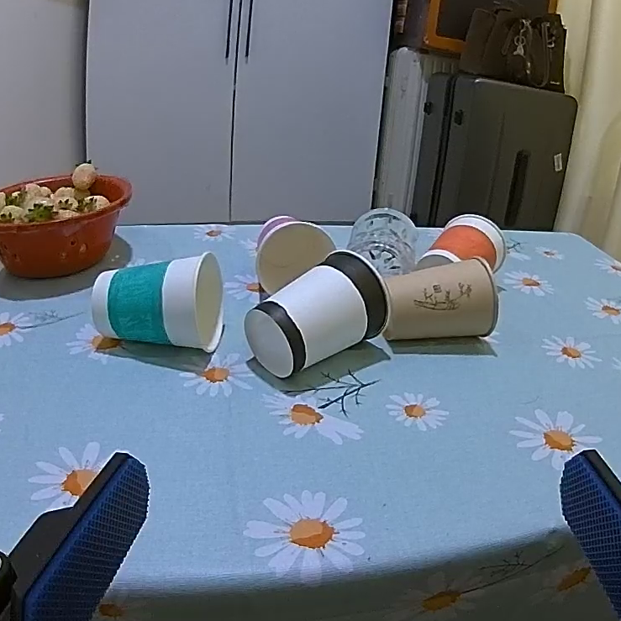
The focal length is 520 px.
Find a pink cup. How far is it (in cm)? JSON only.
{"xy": [291, 254], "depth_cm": 46.2}
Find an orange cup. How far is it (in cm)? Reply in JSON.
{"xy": [463, 243], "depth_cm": 50.3}
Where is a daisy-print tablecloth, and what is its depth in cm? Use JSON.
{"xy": [440, 356], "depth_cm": 42.2}
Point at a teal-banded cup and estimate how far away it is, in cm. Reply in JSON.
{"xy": [160, 302], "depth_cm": 35.3}
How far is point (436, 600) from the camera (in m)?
0.261
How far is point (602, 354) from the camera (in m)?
0.451
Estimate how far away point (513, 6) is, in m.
1.348
